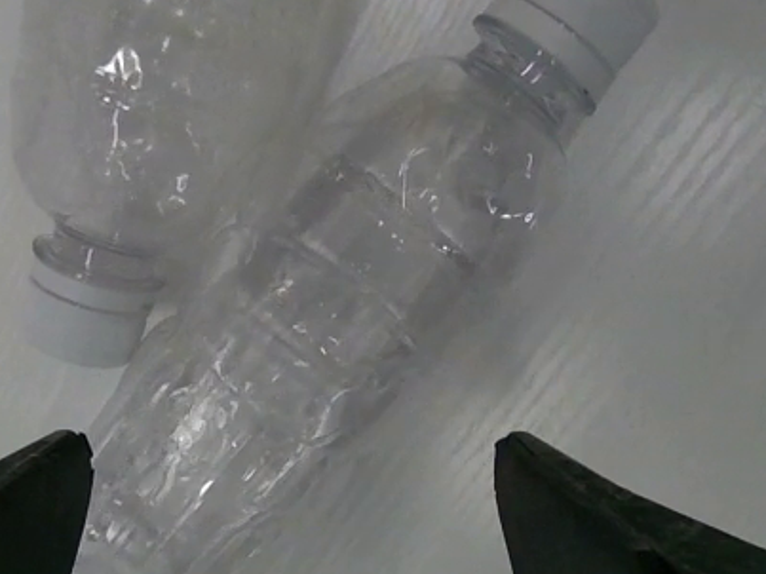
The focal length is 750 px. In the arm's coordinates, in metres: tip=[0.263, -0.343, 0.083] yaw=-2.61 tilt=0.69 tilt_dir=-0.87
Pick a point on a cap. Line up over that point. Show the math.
Cap: pixel (573, 0)
Spot straight below the gripper: (325, 371)
Offset right in the image: about 0.061 m
Offset up in the image: about 0.093 m
Image right, in the arm's axes = (cos(yaw), sin(yaw)) = (cos(-2.61), sin(-2.61)) = (-0.862, -0.507)
Image up, in the arm's axes = (-sin(yaw), cos(yaw)) = (0.507, -0.862)
Move = offset right * image right + offset up * image up = 0.061 * (-0.862, -0.507) + 0.093 * (0.507, -0.862) = (-0.005, -0.111) m
Goal = tip + move = (0.263, -0.343) + (-0.005, -0.111) = (0.258, -0.454) m
Length of the move = sqrt((-0.005)^2 + (-0.111)^2) = 0.111 m
Already lined up (within 0.02 m)? 0.111 >= 0.02, so no
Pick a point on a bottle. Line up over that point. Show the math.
Bottle: pixel (417, 196)
Spot straight below the gripper: (325, 371)
Offset right in the image: about 0.024 m
Offset up in the image: about 0.046 m
Image right, in the arm's axes = (cos(yaw), sin(yaw)) = (cos(-2.61), sin(-2.61)) = (-0.862, -0.507)
Image up, in the arm's axes = (-sin(yaw), cos(yaw)) = (0.507, -0.862)
Move = offset right * image right + offset up * image up = 0.024 * (-0.862, -0.507) + 0.046 * (0.507, -0.862) = (0.003, -0.052) m
Goal = tip + move = (0.263, -0.343) + (0.003, -0.052) = (0.266, -0.395) m
Length of the move = sqrt(0.003^2 + (-0.052)^2) = 0.052 m
Already lined up (within 0.02 m)? 0.052 >= 0.02, so no
